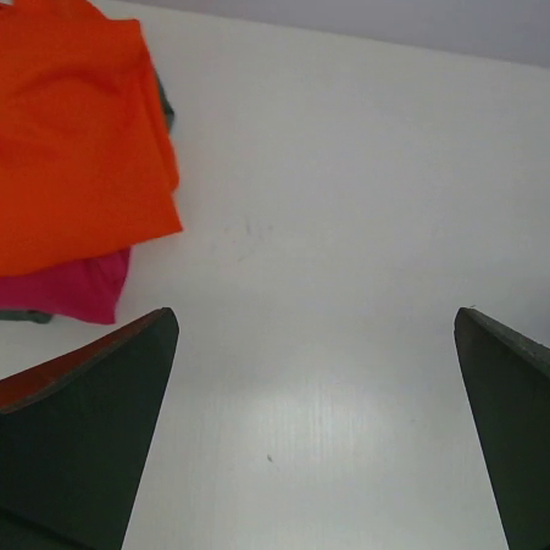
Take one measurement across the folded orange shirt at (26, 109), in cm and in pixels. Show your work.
Real size ≈ 19.4 cm
Edges: (5, 5), (58, 264)
Apparent size = √((58 - 5)² + (264 - 5)²) = 264 px
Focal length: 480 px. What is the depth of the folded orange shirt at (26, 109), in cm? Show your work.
Distance = focal length · real size / apparent size = 480 · 19.4 / 264 = 35.3 cm
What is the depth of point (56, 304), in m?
0.362
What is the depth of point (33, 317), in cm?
38.5
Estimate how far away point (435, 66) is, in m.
0.525
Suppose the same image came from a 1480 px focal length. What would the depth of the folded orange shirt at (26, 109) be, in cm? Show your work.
Distance = focal length · real size / apparent size = 1480 · 19.4 / 264 = 108.8 cm
